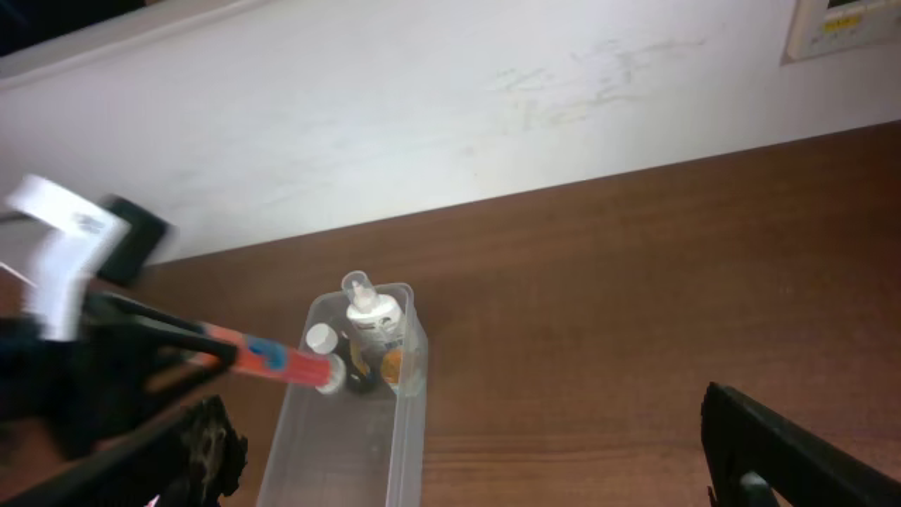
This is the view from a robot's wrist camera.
**Please say if the white bottle at (x=373, y=310) is on the left or right of the tool.**
Left!

**How far apart are the jaw tips and the white cap at (x=320, y=335) (centimetres)?**
Around 43.5 centimeters to the white cap at (x=320, y=335).

**how far ahead along the gripper direction is the white bottle at (x=373, y=310)
Report lengths in centimetres.**
Close to 37.8 centimeters.

